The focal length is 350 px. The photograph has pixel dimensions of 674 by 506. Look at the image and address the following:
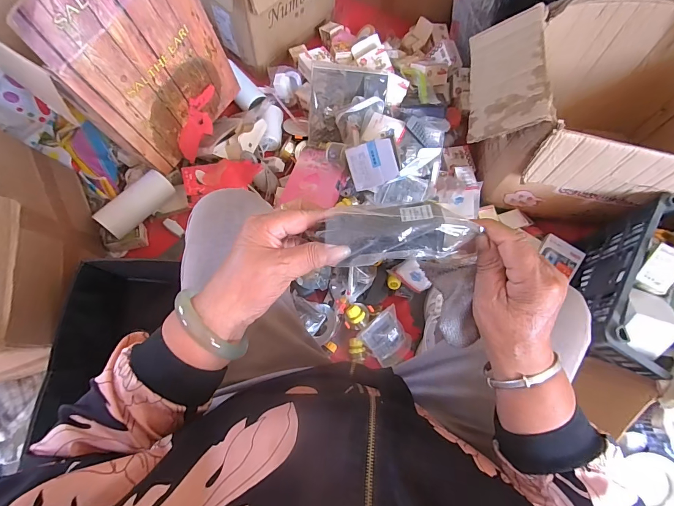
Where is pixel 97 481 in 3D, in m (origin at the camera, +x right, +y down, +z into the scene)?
(-0.135, 0.128, 0.195)

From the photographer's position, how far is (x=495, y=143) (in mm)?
857

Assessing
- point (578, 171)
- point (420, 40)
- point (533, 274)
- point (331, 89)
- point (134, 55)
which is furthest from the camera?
point (420, 40)

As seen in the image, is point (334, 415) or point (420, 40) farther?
point (420, 40)

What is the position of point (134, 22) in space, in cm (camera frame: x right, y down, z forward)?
(-34.1, -38.7, 58.4)

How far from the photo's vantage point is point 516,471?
0.975ft

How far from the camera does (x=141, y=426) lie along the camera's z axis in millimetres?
273

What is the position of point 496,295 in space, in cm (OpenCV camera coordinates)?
(12.2, 3.2, 26.5)

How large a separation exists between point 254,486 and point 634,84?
4.331 feet

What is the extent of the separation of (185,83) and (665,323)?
1.013m

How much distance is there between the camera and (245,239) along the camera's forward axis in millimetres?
274

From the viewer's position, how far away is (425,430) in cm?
27.9

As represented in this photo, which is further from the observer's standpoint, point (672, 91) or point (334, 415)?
point (672, 91)

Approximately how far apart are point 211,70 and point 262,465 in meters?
0.832

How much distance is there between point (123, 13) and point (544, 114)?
0.740 m

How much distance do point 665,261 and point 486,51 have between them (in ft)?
1.803

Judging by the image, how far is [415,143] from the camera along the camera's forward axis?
0.870m

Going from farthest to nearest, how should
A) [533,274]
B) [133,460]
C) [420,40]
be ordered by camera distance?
[420,40], [533,274], [133,460]

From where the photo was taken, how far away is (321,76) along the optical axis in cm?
87.8

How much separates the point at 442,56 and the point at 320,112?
1.310 ft

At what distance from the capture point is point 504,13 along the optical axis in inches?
32.34

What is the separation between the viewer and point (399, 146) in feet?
2.772

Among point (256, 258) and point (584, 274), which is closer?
point (256, 258)
